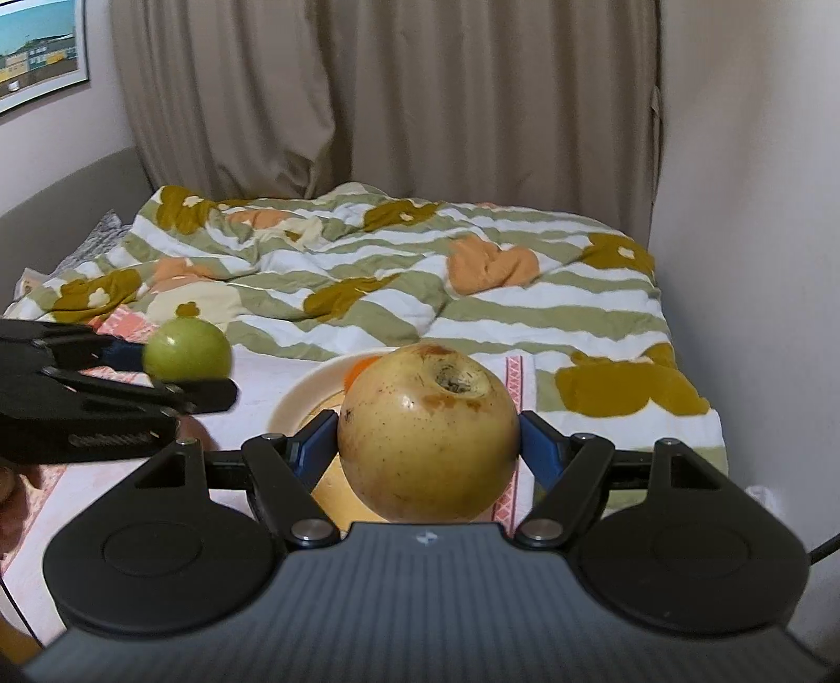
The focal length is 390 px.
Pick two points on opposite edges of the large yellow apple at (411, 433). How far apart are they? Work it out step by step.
Real span ~ 5.8 cm
Opposite edges: (337, 433), (518, 433)
Apparent span = 518 - 337 = 181 px
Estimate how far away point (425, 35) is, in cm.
103.4
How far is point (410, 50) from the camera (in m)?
1.077
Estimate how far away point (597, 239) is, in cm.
97.6
